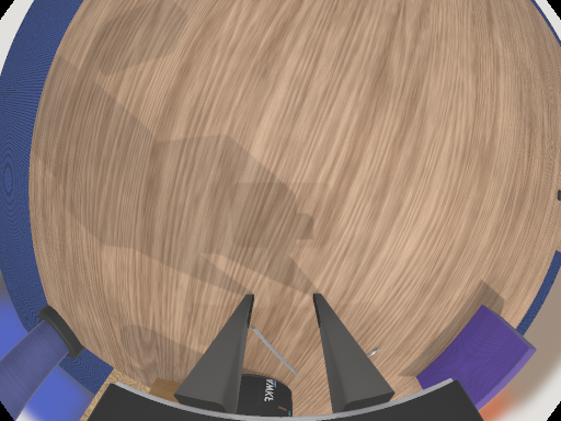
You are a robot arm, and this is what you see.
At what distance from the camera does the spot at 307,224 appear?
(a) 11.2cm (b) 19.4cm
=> a
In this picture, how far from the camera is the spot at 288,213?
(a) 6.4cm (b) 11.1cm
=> b
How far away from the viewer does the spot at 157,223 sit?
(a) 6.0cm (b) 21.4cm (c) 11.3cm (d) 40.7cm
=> c
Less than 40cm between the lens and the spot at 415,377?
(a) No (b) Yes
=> b
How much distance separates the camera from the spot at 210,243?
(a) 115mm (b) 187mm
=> a
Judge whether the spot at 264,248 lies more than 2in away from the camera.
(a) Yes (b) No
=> a
